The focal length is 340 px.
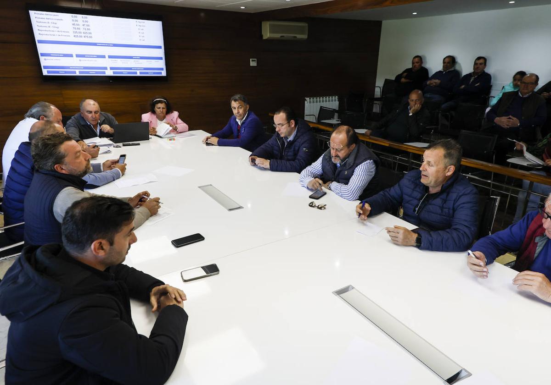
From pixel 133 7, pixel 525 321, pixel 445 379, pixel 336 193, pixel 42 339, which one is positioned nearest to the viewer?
pixel 42 339

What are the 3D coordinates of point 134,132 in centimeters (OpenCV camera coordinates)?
(-175, -75, 425)

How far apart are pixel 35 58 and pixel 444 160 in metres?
5.72

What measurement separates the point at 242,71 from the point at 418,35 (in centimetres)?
432

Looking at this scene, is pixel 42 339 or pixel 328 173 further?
pixel 328 173

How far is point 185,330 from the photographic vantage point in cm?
127

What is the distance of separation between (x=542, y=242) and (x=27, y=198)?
2.72 m

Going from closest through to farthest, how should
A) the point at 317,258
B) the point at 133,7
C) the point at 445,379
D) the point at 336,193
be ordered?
1. the point at 445,379
2. the point at 317,258
3. the point at 336,193
4. the point at 133,7

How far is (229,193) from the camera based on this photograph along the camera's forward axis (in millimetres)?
2623

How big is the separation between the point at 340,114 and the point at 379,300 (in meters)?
6.59

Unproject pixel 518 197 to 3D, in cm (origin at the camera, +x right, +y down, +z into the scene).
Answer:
(247, 5, 347)

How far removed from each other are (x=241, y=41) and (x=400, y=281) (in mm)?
6299

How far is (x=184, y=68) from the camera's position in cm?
624

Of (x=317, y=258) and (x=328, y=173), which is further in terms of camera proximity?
(x=328, y=173)

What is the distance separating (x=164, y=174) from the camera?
3025 mm

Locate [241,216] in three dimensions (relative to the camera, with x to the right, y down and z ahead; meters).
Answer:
(-0.22, 0.16, 2.22)

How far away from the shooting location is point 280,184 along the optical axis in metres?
2.85

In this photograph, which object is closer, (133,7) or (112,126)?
(112,126)

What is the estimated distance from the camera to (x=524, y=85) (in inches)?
205

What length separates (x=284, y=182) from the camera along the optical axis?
9.53 ft

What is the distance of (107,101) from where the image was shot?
570cm

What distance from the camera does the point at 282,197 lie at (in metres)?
2.55

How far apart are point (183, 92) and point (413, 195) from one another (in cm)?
521
